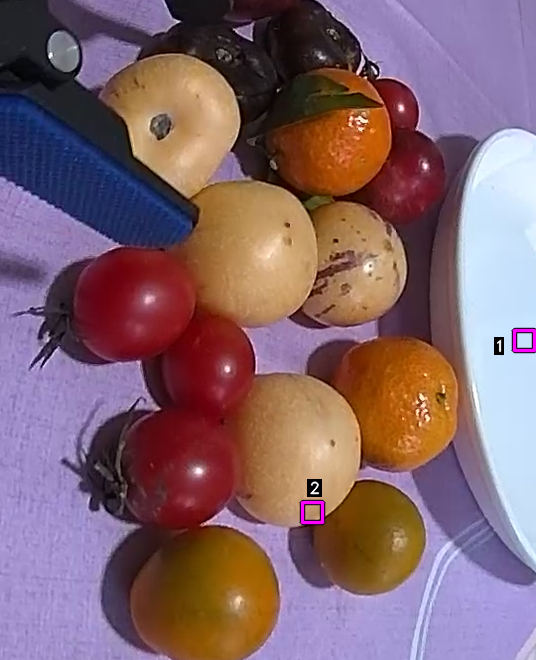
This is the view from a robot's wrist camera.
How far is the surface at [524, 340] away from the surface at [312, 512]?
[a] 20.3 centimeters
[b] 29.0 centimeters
[a] 20.3 centimeters
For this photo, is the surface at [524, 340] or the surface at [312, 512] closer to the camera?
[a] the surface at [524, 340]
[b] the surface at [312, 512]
[b] the surface at [312, 512]
